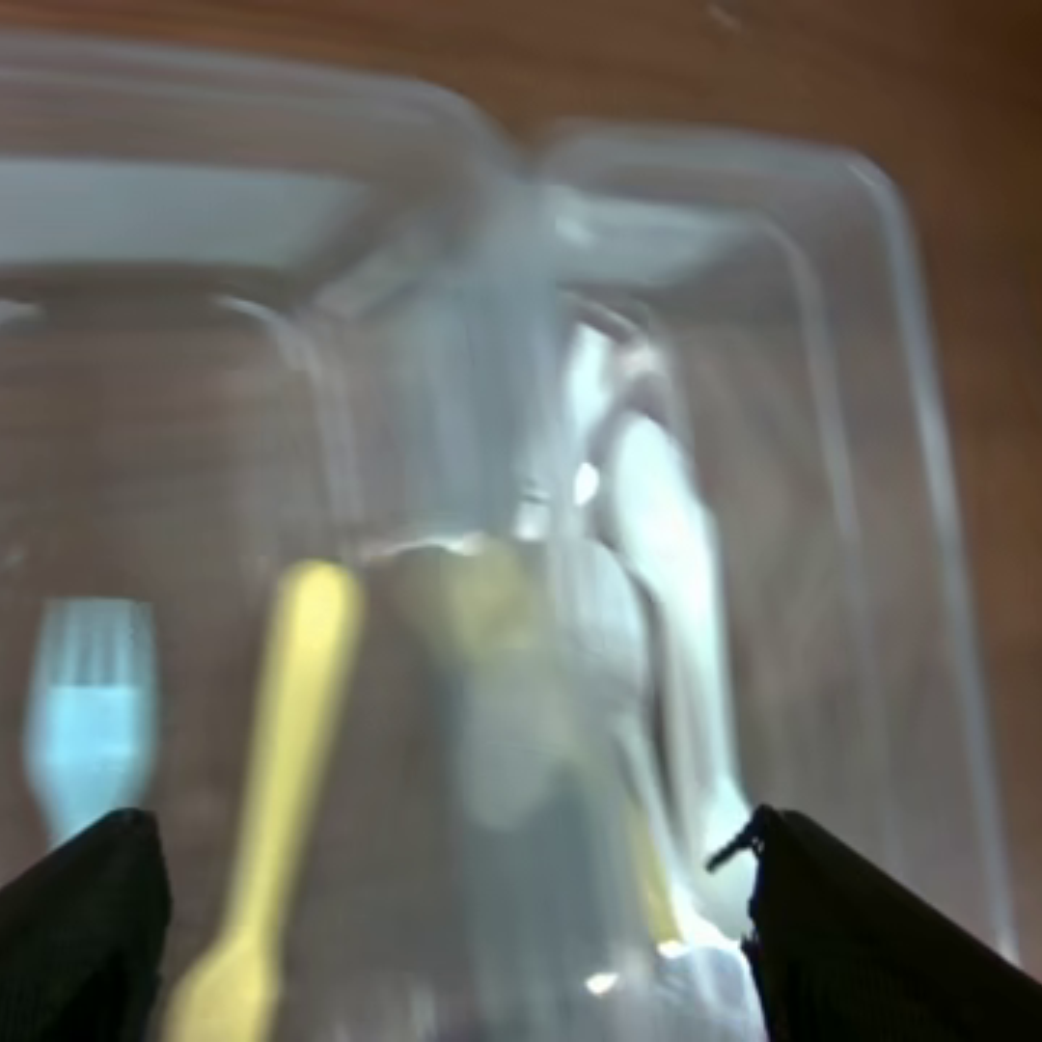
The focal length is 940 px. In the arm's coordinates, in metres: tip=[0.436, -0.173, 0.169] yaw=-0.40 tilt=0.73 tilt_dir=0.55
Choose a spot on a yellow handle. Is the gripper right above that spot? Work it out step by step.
Yellow handle: pixel (319, 591)
Spot straight below the gripper: (147, 711)
Gap right in the picture ≈ 0.045 m
Gap up in the picture ≈ 0.034 m
Picture right, in the arm's axes = (cos(yaw), sin(yaw)) = (cos(-0.40), sin(-0.40)) = (0.921, -0.389)
Picture up, in the arm's axes = (-sin(yaw), cos(yaw)) = (0.389, 0.921)
Move = gap right × picture right + gap up × picture up = 0.045 × (0.921, -0.389) + 0.034 × (0.389, 0.921) = (0.055, 0.014) m
Target = tip + move = (0.436, -0.173) + (0.055, 0.014) = (0.491, -0.159) m
Length of the move = √(0.055² + 0.014²) = 0.057 m
Lined up (within 0.02 m)? 0.057 ≥ 0.02, so no
